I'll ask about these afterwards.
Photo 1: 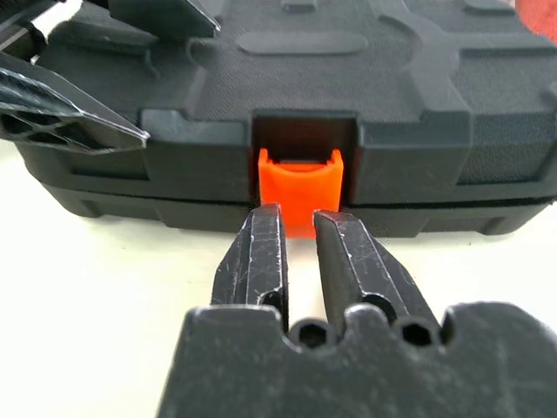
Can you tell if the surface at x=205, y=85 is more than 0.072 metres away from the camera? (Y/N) Y.
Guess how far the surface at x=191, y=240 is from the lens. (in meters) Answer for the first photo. Maybe 0.157 metres.
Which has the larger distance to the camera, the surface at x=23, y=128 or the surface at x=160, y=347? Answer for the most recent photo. I think the surface at x=160, y=347.
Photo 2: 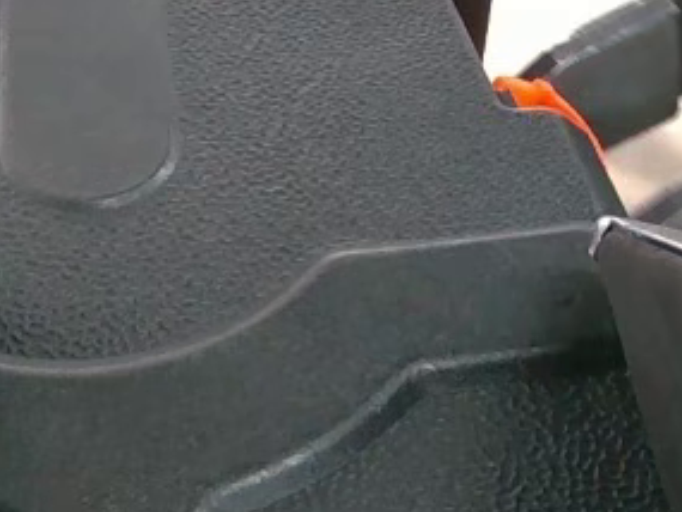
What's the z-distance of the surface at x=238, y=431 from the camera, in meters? Roughly 0.093 metres.
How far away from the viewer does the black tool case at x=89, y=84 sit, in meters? Estimated at 0.119 metres.
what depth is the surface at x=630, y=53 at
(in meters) Depth: 0.188 metres.
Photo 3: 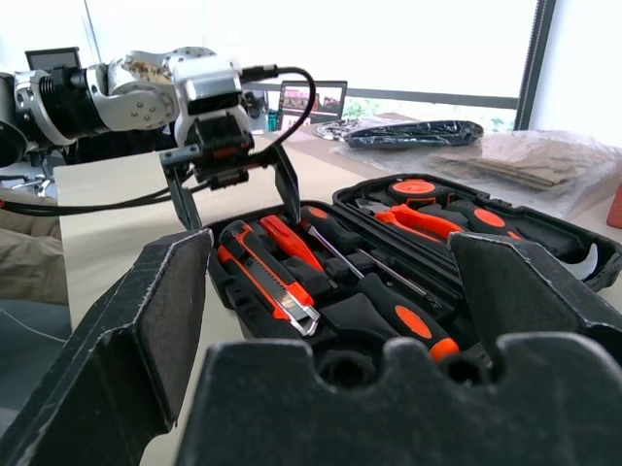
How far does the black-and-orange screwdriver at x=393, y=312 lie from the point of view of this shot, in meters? Estimated at 0.251 metres.
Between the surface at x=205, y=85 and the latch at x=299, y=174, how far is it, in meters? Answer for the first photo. Roughly 0.051 metres in a straight line.
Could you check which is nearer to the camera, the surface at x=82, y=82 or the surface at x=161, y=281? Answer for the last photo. Closer: the surface at x=161, y=281
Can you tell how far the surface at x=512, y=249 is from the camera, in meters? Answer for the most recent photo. 0.076 metres, roughly.
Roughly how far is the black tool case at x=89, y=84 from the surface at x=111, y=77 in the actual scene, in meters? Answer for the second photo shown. approx 0.003 metres
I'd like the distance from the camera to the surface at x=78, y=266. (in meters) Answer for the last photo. About 0.360 metres from the camera.
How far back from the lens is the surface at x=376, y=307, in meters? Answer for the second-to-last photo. It's roughly 0.103 metres from the lens.
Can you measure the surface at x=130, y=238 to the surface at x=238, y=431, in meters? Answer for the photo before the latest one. It comes to 0.027 metres.
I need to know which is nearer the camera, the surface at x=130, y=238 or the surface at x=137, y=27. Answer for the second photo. The surface at x=130, y=238 is in front.
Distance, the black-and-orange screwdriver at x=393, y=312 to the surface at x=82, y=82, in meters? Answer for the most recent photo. Roughly 0.309 metres in a straight line.
